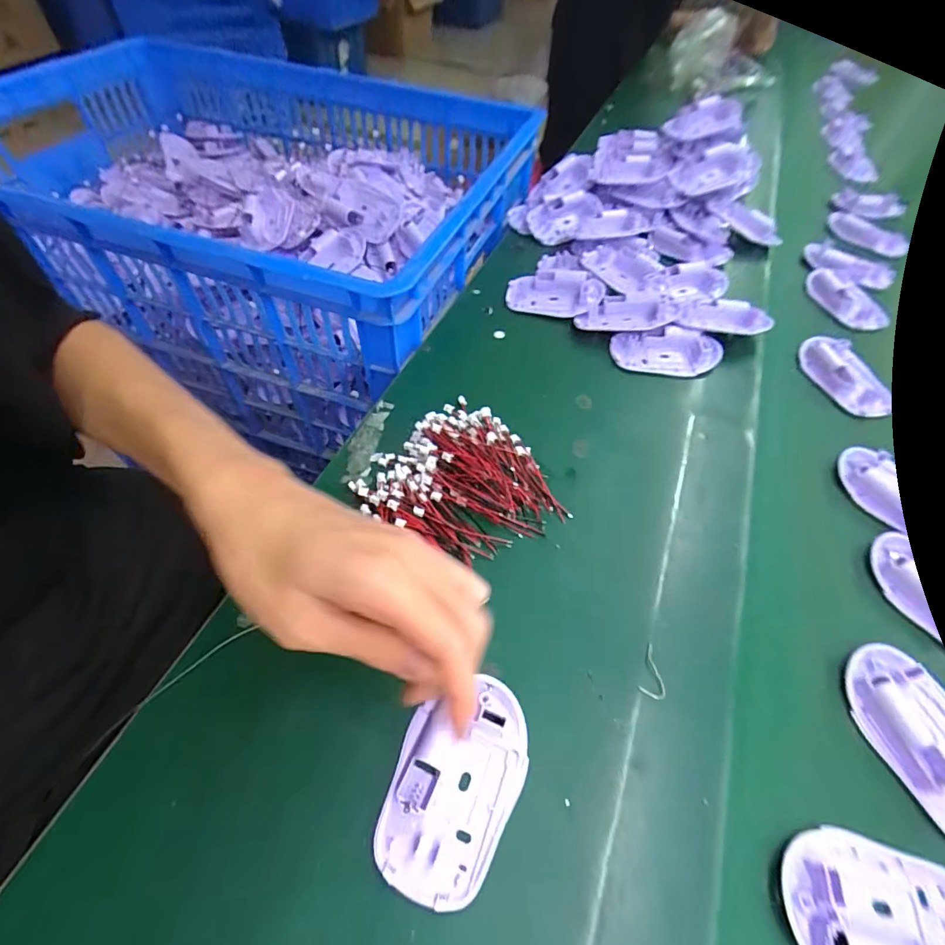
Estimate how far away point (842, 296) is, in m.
0.492
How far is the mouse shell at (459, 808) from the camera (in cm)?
23.5
